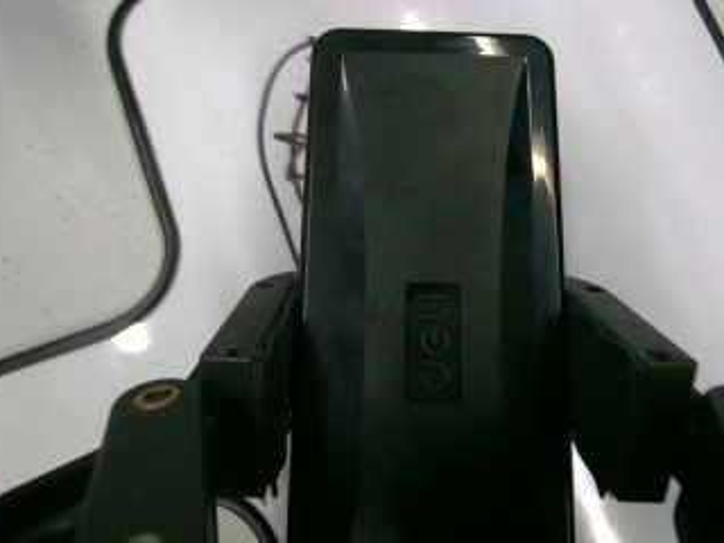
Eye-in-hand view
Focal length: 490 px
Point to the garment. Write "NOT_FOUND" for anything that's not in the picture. NOT_FOUND
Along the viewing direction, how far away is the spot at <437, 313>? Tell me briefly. 7.7 cm from the camera.
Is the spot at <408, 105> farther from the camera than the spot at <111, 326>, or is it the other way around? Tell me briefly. I think the spot at <111, 326>.
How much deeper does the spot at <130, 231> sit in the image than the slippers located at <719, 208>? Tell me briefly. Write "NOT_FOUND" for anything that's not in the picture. NOT_FOUND
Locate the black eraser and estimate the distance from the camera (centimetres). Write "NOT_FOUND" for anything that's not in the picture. <426, 227>, 7.9 cm
